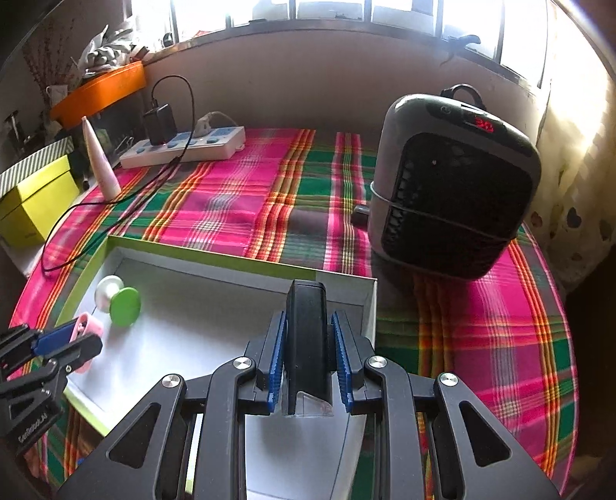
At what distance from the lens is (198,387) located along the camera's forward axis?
0.07 metres

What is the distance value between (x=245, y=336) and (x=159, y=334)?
71mm

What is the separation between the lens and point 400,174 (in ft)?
0.42

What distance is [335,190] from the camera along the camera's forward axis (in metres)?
0.26

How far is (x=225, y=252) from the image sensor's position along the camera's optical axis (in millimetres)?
199

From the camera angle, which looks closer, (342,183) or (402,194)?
(402,194)

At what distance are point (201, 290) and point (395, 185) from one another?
6.24 inches

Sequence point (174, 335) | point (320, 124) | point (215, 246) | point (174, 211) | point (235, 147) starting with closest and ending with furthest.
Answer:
point (174, 335), point (215, 246), point (174, 211), point (235, 147), point (320, 124)

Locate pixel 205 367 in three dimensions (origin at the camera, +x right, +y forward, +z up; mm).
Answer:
(-68, 137, -73)

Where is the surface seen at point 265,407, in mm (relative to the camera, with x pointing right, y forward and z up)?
(-13, 65, -48)

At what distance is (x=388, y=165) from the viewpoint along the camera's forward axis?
132mm

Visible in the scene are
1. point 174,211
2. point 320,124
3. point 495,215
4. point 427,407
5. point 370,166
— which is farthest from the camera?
point 320,124

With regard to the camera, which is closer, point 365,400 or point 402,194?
point 365,400

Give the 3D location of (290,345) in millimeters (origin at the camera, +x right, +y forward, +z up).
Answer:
(-7, 97, -37)

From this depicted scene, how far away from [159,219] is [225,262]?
0.14 metres

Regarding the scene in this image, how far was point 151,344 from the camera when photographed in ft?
0.47

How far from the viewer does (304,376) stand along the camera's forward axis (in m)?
0.09

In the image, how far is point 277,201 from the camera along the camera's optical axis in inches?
9.55

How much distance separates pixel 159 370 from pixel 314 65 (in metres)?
0.50

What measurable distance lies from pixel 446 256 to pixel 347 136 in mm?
293

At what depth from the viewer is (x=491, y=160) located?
9.5 centimetres

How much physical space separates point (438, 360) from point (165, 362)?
0.19 meters

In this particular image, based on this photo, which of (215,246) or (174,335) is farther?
(215,246)
